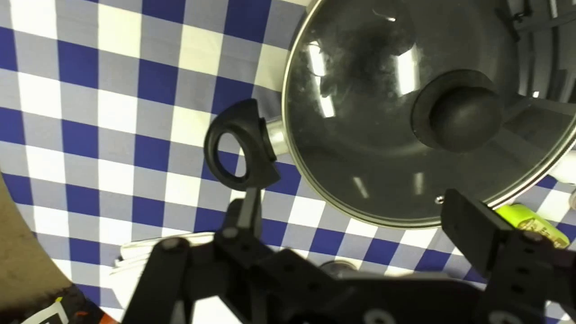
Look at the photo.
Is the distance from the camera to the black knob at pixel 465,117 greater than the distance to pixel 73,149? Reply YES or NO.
NO
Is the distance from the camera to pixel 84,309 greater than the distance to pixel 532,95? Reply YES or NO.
YES
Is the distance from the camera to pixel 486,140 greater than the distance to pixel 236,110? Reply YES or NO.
NO
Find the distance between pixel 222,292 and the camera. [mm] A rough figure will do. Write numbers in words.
one hundred fifteen millimetres
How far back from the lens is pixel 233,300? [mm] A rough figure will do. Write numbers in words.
one hundred fourteen millimetres
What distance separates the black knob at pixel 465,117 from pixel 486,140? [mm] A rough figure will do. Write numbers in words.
twenty-four millimetres
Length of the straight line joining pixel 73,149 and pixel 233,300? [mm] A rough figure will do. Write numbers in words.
three hundred sixty-nine millimetres
